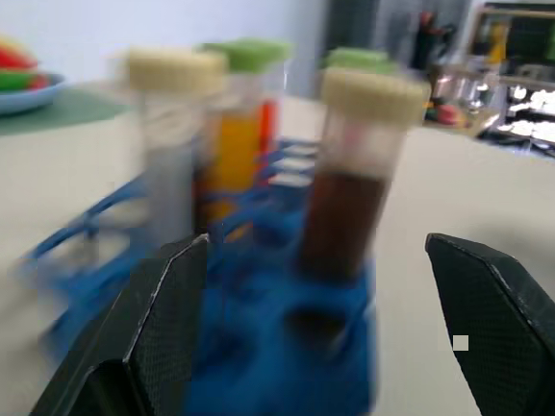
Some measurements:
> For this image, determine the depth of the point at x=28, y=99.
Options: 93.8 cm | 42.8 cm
42.8 cm
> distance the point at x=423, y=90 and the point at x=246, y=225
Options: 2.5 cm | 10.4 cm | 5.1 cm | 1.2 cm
10.4 cm
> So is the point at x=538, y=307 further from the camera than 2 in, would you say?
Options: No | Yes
Yes
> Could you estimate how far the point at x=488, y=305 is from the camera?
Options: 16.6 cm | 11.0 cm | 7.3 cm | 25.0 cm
7.3 cm
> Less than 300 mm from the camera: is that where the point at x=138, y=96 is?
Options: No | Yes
Yes
